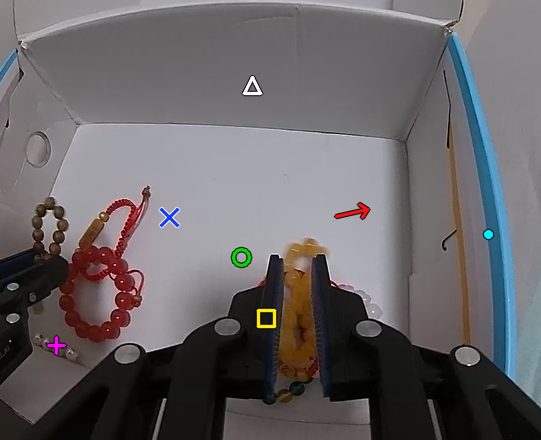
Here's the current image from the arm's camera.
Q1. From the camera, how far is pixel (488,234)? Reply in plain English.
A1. About 4.1 inches from the camera.

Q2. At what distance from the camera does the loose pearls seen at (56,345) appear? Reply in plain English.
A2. The camera is 8.3 inches from the loose pearls seen at (56,345).

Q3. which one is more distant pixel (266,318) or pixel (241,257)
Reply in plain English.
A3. It would be pixel (241,257).

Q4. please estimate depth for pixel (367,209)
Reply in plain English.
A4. Its depth is about 9.1 inches.

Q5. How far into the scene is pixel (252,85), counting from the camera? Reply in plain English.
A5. Around 8.6 inches.

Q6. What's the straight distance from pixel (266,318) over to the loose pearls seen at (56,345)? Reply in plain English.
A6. Straight line: 9.1 inches.

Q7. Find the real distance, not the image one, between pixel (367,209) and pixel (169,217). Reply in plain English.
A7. Somewhere around 5.9 inches.

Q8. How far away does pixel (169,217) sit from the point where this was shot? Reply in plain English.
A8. I'd say 9.6 inches.

